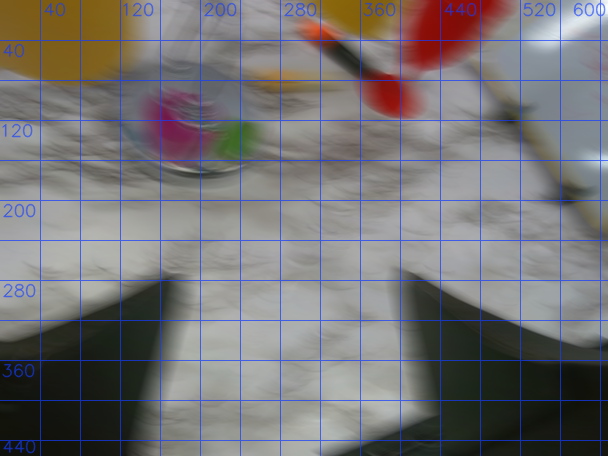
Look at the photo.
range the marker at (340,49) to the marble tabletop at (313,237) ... 26.9cm
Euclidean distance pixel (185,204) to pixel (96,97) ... 14.7cm
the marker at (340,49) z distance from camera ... 49.7cm
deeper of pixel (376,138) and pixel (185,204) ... Pixel (376,138)
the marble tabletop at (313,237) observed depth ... 40.8cm
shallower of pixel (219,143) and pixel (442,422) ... Pixel (442,422)
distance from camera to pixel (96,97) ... 38.1cm
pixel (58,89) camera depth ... 37.1cm
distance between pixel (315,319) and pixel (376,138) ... 25.0cm
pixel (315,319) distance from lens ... 37.8cm
